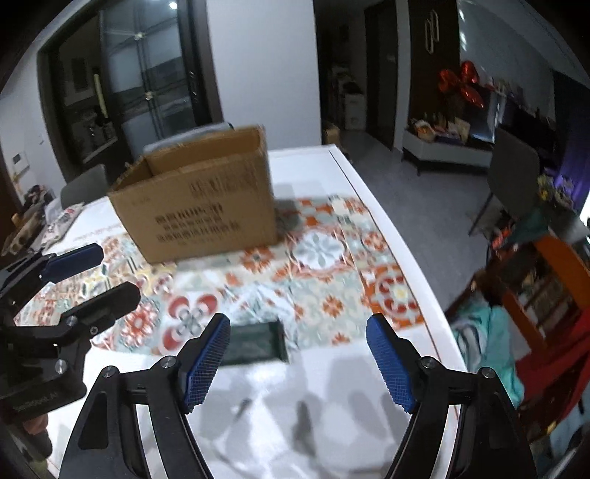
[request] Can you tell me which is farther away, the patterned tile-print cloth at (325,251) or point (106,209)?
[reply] Point (106,209).
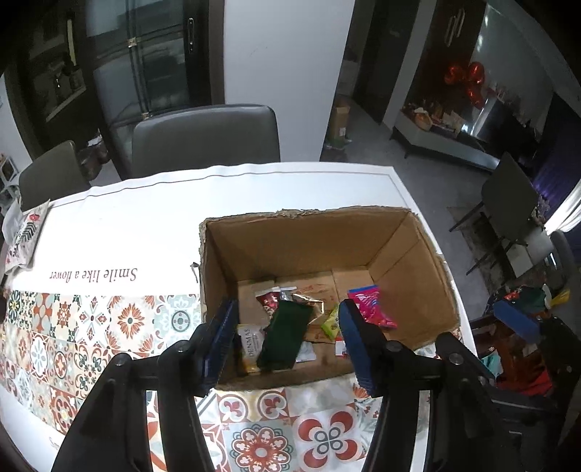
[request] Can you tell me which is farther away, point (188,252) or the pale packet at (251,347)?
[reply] Point (188,252).
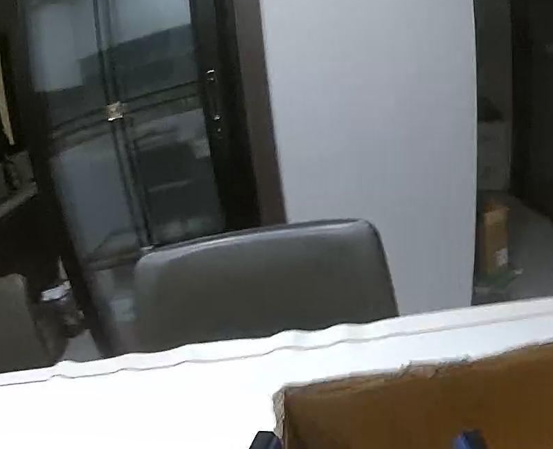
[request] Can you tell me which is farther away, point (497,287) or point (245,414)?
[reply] Point (497,287).
